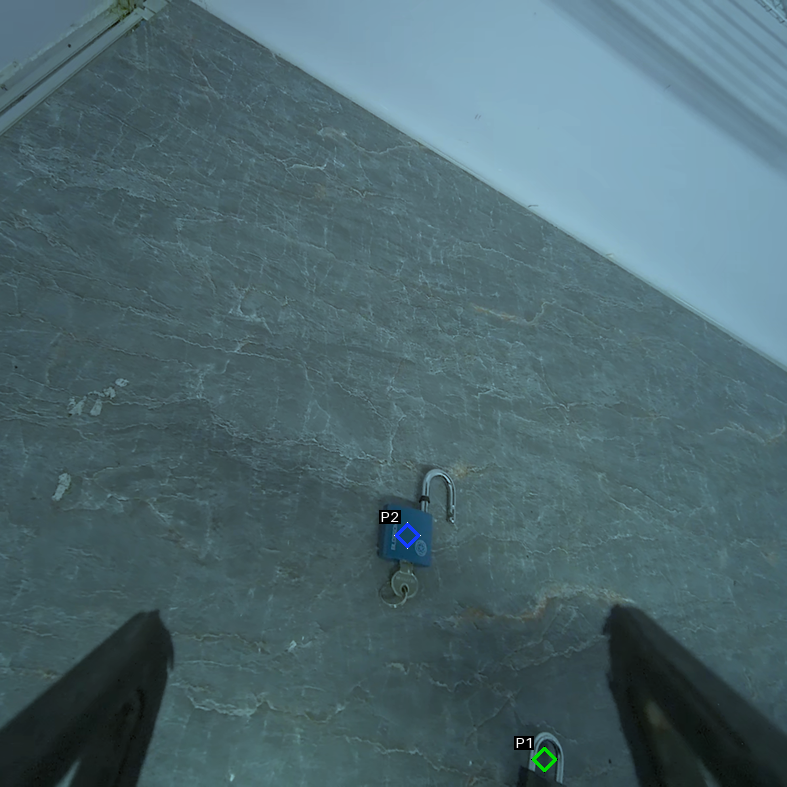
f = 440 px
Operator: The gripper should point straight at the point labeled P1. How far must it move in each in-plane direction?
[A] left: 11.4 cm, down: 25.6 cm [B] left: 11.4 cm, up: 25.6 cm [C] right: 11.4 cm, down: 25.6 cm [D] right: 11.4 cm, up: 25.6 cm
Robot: C
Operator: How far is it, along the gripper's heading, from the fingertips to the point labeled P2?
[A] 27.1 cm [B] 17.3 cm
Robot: B
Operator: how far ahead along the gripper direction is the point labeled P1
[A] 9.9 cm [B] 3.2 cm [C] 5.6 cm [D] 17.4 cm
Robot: A
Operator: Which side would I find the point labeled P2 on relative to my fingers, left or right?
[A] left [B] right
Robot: B
